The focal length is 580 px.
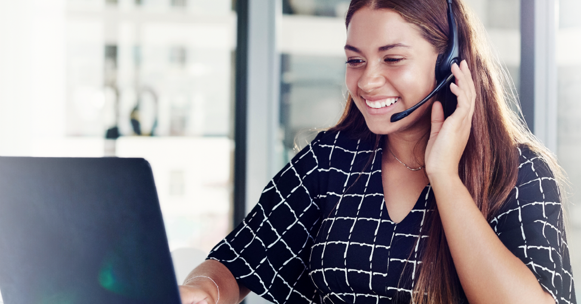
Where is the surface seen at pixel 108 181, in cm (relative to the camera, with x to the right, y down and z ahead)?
(-20, 3, 65)

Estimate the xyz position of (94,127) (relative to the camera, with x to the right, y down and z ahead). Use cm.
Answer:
(-92, -12, 278)

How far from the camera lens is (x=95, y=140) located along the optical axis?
2.78 metres

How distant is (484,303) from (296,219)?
1.57ft

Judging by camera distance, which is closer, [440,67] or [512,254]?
[512,254]

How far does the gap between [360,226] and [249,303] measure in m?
1.44

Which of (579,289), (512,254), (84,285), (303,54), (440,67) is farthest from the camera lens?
(303,54)

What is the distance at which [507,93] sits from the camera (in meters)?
1.31

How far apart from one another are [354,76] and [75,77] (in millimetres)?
1947

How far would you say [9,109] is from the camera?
104 inches

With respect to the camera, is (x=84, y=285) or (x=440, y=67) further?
(x=440, y=67)

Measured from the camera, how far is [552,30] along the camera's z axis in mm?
1574

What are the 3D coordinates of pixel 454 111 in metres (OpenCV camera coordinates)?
(0.32, -0.08, 1.11)

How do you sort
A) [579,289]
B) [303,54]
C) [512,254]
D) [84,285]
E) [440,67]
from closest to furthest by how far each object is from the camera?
[84,285] → [512,254] → [440,67] → [579,289] → [303,54]

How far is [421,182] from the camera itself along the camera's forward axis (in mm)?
1200

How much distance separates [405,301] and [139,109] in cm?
199

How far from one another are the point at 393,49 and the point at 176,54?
1.81m

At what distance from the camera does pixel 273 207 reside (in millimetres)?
1309

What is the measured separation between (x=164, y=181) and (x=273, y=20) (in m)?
0.91

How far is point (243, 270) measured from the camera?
1244 mm

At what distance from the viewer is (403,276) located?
108cm

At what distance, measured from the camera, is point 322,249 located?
3.89ft
